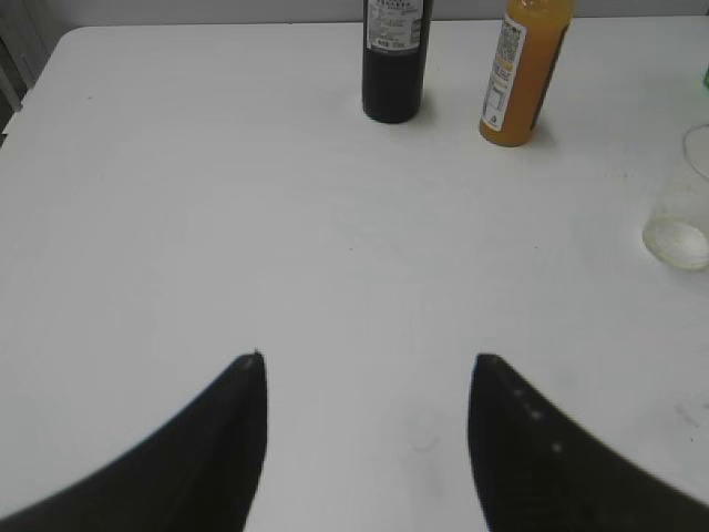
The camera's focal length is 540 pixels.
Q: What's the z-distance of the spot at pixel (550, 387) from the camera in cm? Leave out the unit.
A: 33.5
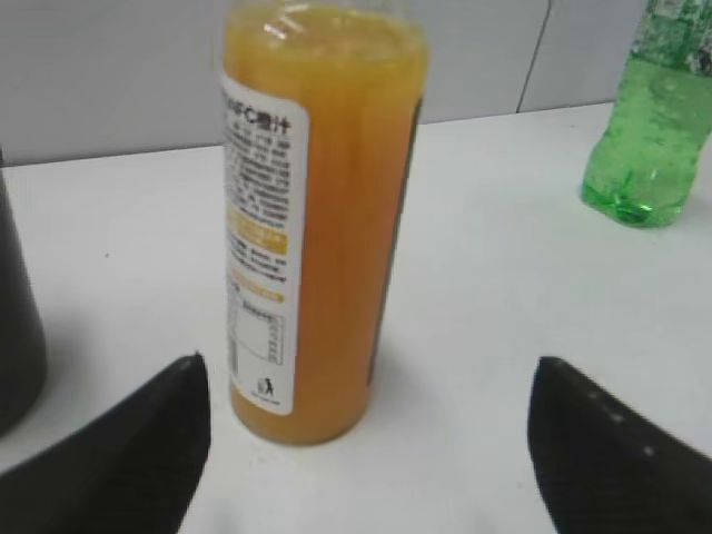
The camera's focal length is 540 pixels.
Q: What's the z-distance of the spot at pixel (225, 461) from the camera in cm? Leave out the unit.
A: 17.7
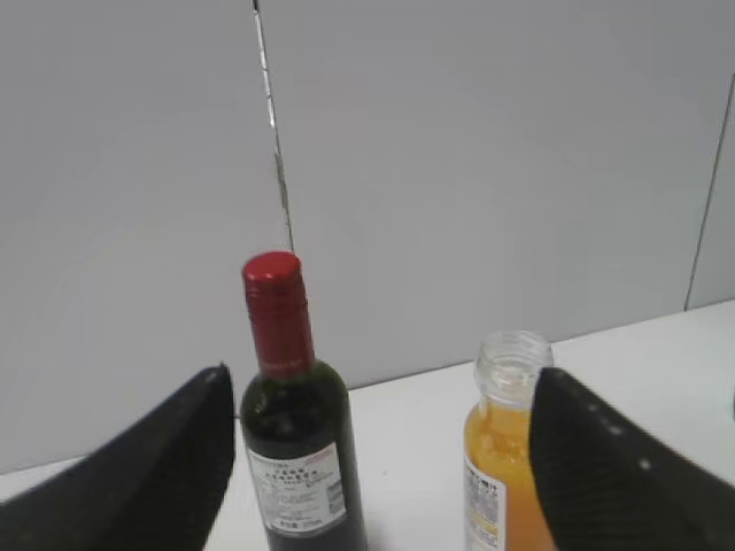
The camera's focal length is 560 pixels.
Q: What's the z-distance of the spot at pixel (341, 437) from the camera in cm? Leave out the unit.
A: 31.5
